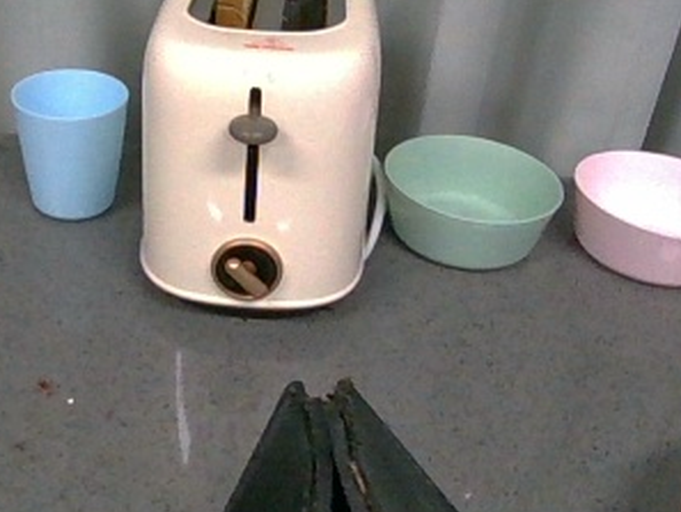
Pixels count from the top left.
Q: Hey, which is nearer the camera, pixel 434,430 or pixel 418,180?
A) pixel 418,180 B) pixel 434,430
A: B
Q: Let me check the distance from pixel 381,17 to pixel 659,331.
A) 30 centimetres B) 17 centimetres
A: A
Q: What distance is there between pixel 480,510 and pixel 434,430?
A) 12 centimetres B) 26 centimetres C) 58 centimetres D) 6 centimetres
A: D
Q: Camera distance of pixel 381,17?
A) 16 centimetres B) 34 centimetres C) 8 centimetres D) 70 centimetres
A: D
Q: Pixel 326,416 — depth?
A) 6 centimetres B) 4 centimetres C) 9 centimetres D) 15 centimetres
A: C
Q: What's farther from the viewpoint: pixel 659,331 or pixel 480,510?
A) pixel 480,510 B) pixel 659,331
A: B
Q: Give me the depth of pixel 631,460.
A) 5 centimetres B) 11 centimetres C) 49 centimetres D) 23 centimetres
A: C
